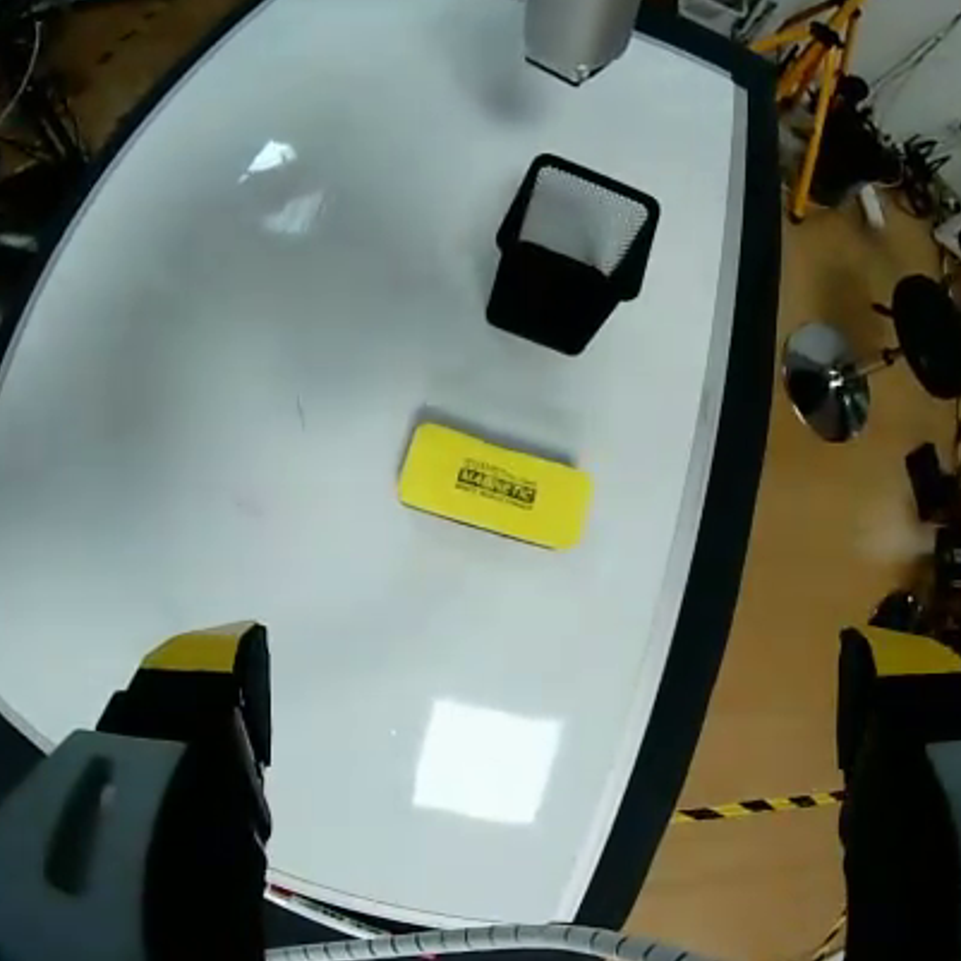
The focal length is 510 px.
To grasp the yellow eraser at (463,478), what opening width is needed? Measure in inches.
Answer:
1.9 in.
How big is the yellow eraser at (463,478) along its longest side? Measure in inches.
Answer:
4.3 in.
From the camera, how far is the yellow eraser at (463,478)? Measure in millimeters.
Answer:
284 mm.
